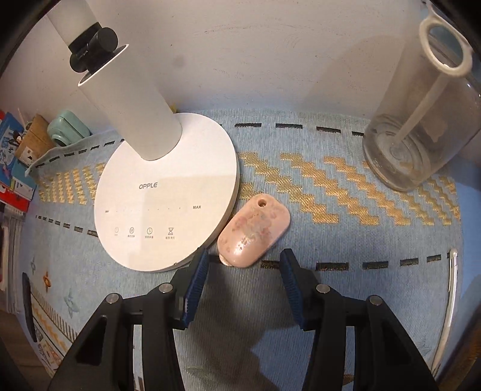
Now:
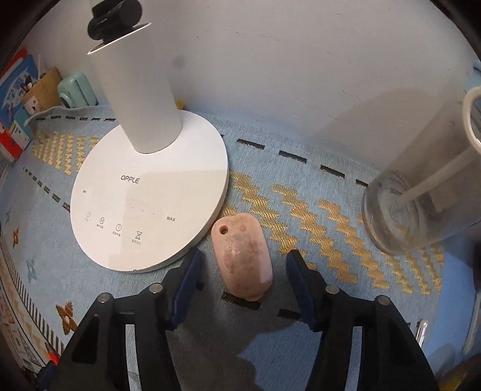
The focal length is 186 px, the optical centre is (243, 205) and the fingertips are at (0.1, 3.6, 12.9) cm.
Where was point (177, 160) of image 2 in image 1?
[186, 157]
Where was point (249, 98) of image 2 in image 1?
[235, 85]
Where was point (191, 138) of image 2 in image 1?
[193, 135]
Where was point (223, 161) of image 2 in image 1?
[229, 146]
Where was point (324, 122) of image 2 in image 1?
[308, 88]
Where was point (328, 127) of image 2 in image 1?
[312, 90]
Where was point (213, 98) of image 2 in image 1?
[202, 95]
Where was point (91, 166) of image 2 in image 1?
[106, 187]
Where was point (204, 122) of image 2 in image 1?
[201, 118]
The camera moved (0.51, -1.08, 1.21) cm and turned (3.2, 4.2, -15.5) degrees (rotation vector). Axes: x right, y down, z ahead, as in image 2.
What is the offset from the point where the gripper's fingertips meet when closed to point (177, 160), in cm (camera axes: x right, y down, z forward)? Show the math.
Match in image 1: (186, 157)
Lens distortion: too large to triangulate
Depth ≈ 13.8 cm
Right of the camera ≈ -5.3 cm
Down from the camera ≈ -3.6 cm
From the fingertips = (right, down, depth) − fingertips = (-5.3, -3.6, 13.8) − (0.1, 3.6, 12.9) = (-5.4, -7.2, 0.9) cm
If I closed now, would that point be between the fingertips? no
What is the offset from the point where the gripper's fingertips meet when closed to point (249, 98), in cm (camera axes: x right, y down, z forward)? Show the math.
Match in image 1: (235, 85)
Lens distortion: too large to triangulate
Depth ≈ 13.6 cm
Right of the camera ≈ 0.5 cm
Down from the camera ≈ -8.9 cm
From the fingertips = (right, down, depth) − fingertips = (0.5, -8.9, 13.6) − (0.1, 3.6, 12.9) = (0.4, -12.5, 0.7) cm
If I closed now, would that point be between the fingertips? no
